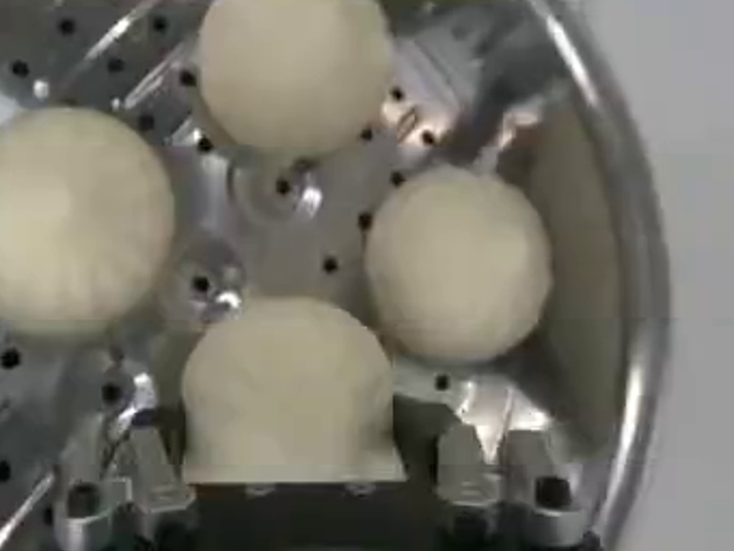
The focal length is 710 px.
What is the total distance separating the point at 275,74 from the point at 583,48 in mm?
110

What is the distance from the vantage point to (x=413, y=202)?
0.28m

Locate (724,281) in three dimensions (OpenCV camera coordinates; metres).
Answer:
(0.238, 0.004, 0.514)

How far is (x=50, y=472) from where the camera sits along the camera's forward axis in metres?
0.23

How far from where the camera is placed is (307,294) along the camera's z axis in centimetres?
27.4

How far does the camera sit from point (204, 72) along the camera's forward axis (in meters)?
0.24

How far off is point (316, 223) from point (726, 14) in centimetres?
37.1

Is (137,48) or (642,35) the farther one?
(642,35)

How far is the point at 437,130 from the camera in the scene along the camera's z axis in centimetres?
30.2

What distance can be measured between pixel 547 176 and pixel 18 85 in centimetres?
20.1

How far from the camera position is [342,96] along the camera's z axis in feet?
0.78

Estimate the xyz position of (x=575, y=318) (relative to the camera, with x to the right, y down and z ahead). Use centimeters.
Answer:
(7.4, 1.5, 27.1)

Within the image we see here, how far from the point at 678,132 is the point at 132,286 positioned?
1.346ft

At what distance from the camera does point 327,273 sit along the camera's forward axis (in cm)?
27.8

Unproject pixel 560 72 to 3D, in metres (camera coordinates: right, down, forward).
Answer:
(0.069, -0.074, 0.265)

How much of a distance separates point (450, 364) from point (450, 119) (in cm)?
10.1

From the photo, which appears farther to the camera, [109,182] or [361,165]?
[361,165]

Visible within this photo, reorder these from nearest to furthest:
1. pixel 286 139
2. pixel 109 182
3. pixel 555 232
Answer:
pixel 109 182 → pixel 286 139 → pixel 555 232

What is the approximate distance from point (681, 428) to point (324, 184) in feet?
1.14

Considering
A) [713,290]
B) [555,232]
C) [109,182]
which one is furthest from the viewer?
[713,290]

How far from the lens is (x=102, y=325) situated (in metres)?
0.21

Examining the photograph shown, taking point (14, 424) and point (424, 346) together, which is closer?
point (14, 424)

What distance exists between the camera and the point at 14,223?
0.623 feet
